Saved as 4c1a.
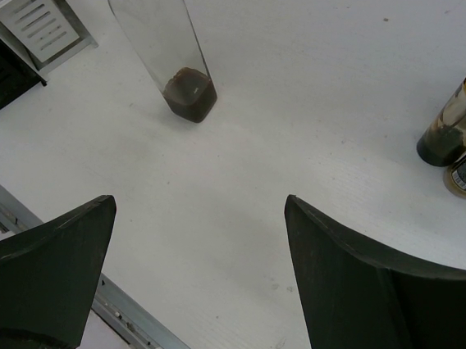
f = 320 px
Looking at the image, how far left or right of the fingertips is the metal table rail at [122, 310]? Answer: left: 9.6 centimetres
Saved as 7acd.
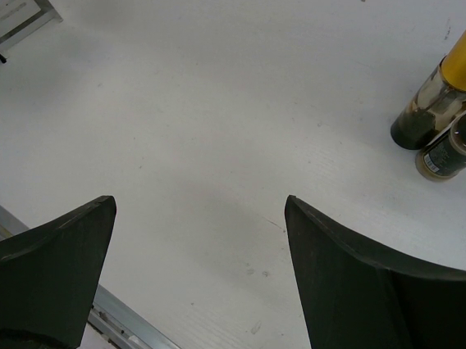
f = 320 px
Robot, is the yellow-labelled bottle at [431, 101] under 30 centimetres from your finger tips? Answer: yep
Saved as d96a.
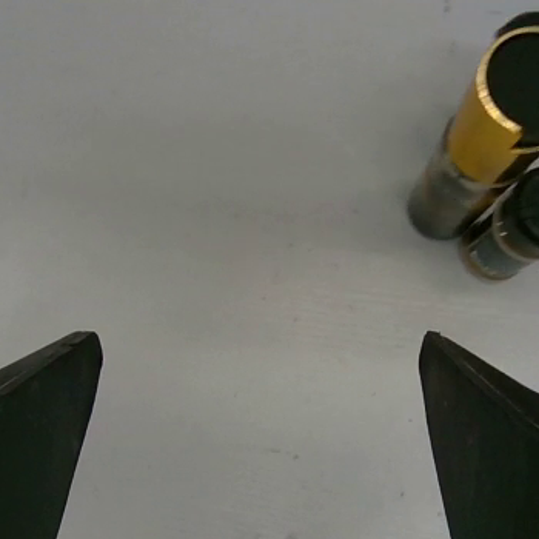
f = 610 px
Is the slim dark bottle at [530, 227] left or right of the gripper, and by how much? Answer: right: 11.9 centimetres
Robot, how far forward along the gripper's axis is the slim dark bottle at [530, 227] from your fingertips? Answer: 11.4 centimetres
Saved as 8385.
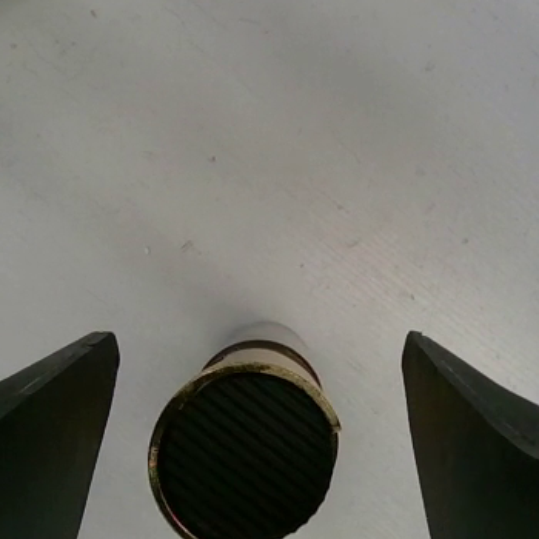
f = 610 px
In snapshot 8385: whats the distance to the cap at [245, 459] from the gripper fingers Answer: 3.0 centimetres
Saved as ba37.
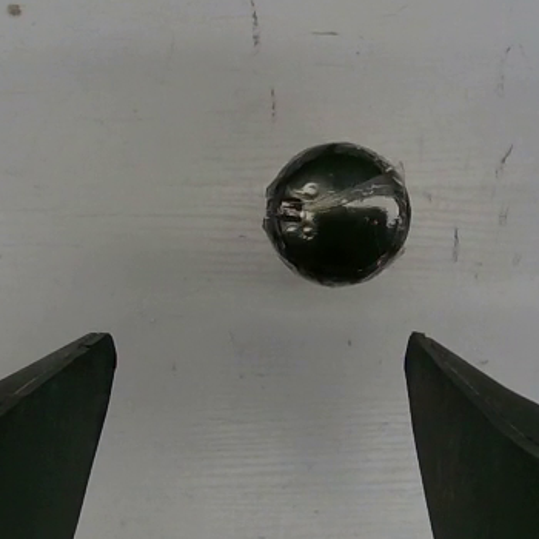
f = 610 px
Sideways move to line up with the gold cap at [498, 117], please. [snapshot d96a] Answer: right: 8.3 centimetres
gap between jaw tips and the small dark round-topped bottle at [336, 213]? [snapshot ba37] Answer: 4.6 centimetres
